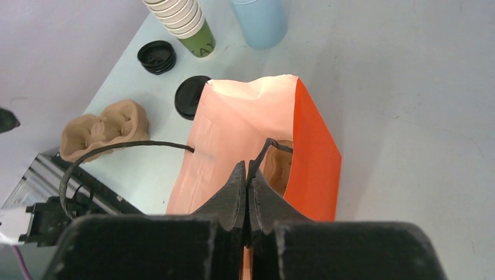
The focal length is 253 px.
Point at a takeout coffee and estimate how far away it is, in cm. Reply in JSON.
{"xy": [200, 40], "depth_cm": 57.2}
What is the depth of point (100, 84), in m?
0.78
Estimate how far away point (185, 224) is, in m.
0.03
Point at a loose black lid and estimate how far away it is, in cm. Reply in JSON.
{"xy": [156, 57], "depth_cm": 65.6}
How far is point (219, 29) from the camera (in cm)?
66.0
